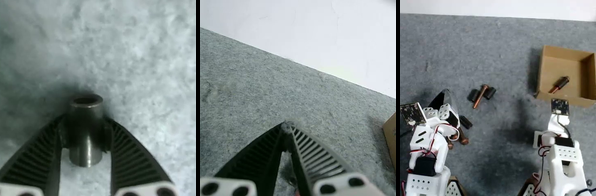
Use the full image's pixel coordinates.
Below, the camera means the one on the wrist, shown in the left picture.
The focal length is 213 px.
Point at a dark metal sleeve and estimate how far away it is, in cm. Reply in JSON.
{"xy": [85, 110], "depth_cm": 9.7}
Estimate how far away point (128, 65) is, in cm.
10.6
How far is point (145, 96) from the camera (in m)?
0.108
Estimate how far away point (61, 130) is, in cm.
10.4
